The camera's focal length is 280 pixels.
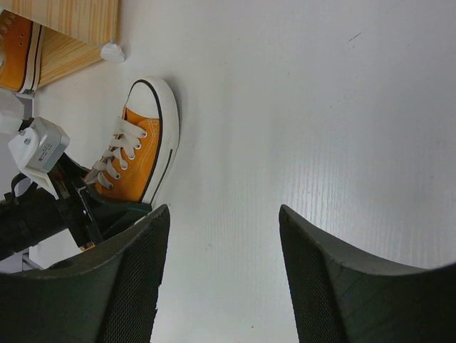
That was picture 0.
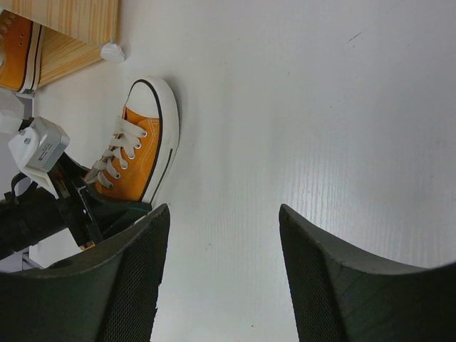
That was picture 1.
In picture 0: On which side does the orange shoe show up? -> left
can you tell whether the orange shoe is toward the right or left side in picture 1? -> left
